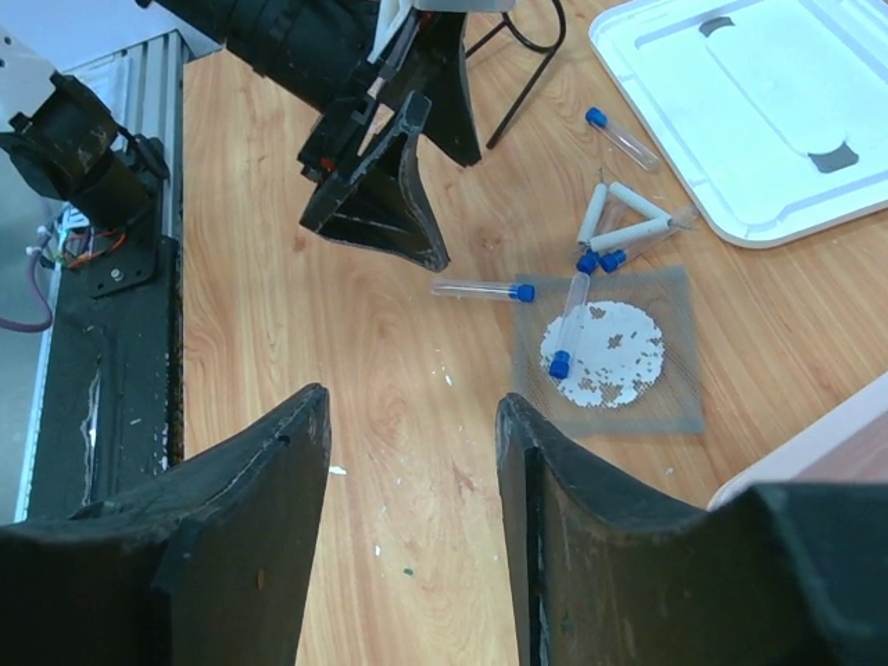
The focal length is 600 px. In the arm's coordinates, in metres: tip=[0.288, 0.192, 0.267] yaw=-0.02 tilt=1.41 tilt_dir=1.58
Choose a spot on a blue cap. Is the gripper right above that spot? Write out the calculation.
Blue cap: pixel (561, 361)
Spot straight below the gripper: (503, 566)
Error right in the image: about 0.048 m
Error up in the image: about 0.128 m
Image right, in the arm's axes = (cos(yaw), sin(yaw)) = (cos(-0.02), sin(-0.02)) = (1.000, -0.020)
Image up, in the arm's axes = (-sin(yaw), cos(yaw)) = (0.020, 1.000)
Move = error right * image right + error up * image up = 0.048 * (1.000, -0.020) + 0.128 * (0.020, 1.000) = (0.051, 0.127) m
Target = tip + move = (0.288, 0.192) + (0.051, 0.127) = (0.339, 0.319) m
Distance to move = sqrt(0.051^2 + 0.127^2) = 0.137 m
Lined up (within 0.02 m)? 0.137 >= 0.02, so no
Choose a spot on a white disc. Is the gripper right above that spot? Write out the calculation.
White disc: pixel (619, 354)
Spot straight below the gripper: (503, 566)
Error right in the image: about 0.088 m
Error up in the image: about 0.133 m
Image right, in the arm's axes = (cos(yaw), sin(yaw)) = (cos(-0.02), sin(-0.02)) = (1.000, -0.020)
Image up, in the arm's axes = (-sin(yaw), cos(yaw)) = (0.020, 1.000)
Move = error right * image right + error up * image up = 0.088 * (1.000, -0.020) + 0.133 * (0.020, 1.000) = (0.091, 0.131) m
Target = tip + move = (0.288, 0.192) + (0.091, 0.131) = (0.379, 0.323) m
Distance to move = sqrt(0.091^2 + 0.131^2) = 0.160 m
Lined up (within 0.02 m)? 0.160 >= 0.02, so no
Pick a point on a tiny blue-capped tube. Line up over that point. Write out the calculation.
Tiny blue-capped tube: pixel (623, 139)
Spot straight below the gripper: (503, 566)
Error right in the image: about 0.121 m
Error up in the image: about 0.330 m
Image right, in the arm's axes = (cos(yaw), sin(yaw)) = (cos(-0.02), sin(-0.02)) = (1.000, -0.020)
Image up, in the arm's axes = (-sin(yaw), cos(yaw)) = (0.020, 1.000)
Move = error right * image right + error up * image up = 0.121 * (1.000, -0.020) + 0.330 * (0.020, 1.000) = (0.128, 0.328) m
Target = tip + move = (0.288, 0.192) + (0.128, 0.328) = (0.416, 0.520) m
Distance to move = sqrt(0.128^2 + 0.328^2) = 0.352 m
Already lined up (within 0.02 m)? 0.352 >= 0.02, so no
